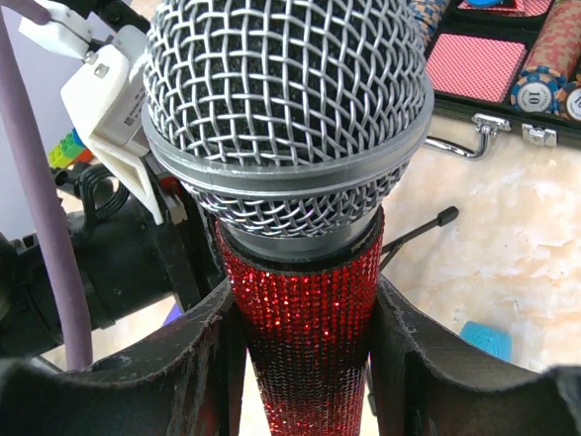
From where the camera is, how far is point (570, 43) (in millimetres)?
346

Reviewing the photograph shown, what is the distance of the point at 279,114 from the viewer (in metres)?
0.061

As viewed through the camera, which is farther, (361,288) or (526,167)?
(526,167)

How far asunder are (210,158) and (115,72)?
0.432 feet

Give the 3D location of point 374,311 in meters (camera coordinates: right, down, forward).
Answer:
(0.021, 0.023, 0.106)

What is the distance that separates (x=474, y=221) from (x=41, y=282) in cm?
34.2

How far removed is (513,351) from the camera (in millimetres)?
340

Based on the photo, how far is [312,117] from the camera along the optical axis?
62 millimetres

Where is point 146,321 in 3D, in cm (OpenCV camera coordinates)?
(-18.8, 13.7, 57.9)

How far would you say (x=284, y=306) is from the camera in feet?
0.297

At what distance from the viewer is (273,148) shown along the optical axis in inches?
2.47

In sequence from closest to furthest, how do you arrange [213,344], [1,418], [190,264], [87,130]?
1. [1,418]
2. [213,344]
3. [87,130]
4. [190,264]

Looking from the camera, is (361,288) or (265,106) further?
(361,288)

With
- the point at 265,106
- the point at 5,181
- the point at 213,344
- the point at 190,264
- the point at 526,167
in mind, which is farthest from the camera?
the point at 5,181

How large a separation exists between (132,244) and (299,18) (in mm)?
182

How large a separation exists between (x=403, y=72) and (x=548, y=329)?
1.140 feet

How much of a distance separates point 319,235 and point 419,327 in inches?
1.28

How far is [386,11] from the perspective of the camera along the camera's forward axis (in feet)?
0.206

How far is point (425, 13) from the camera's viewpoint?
0.435m

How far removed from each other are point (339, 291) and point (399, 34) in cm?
5.1

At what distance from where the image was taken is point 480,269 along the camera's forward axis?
0.373 meters

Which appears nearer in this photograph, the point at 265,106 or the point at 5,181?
the point at 265,106

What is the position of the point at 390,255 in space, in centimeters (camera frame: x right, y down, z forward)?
(9.9, 3.7, 41.7)
